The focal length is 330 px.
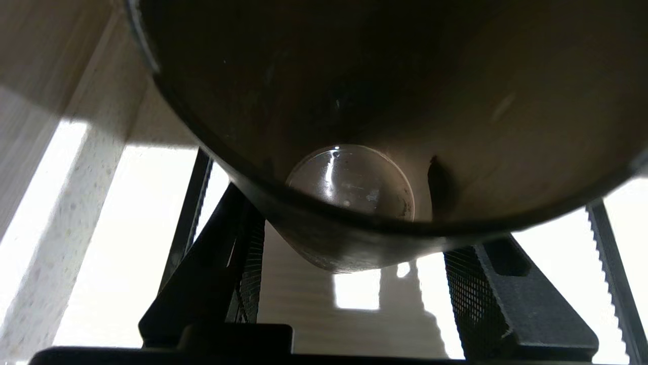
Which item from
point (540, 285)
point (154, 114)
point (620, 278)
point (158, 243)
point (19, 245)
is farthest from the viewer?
point (154, 114)

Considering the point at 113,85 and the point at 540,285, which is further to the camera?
the point at 113,85

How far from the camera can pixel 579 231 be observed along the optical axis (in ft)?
0.513

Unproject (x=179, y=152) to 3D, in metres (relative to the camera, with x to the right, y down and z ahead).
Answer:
(-0.110, -0.026, 0.251)

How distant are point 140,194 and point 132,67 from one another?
0.105 m

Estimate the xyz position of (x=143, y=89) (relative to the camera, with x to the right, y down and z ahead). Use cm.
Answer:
(-14.7, -7.9, 26.6)

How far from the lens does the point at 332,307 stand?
7.63 inches

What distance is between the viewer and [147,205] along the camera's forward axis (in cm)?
23.2

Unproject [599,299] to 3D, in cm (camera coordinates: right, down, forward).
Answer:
(12.0, 4.9, 14.1)

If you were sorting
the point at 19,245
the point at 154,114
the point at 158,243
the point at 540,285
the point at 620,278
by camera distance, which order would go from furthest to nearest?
the point at 154,114 → the point at 158,243 → the point at 19,245 → the point at 620,278 → the point at 540,285

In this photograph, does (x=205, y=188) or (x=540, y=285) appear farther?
(x=205, y=188)

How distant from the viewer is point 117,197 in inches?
9.22

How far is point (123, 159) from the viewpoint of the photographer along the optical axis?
24.7 cm

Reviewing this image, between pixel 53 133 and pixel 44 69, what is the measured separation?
3.9 cm

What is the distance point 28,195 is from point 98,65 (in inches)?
4.02

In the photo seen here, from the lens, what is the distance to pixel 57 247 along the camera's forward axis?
19.4 centimetres

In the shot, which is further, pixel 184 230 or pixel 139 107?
pixel 139 107

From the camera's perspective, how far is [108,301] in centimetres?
20.3

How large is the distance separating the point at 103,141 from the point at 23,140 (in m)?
0.045

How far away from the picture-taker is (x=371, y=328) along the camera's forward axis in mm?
190

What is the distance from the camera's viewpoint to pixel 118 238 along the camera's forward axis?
0.221 meters

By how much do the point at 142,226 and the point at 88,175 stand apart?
4.8 centimetres

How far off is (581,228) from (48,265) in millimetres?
286
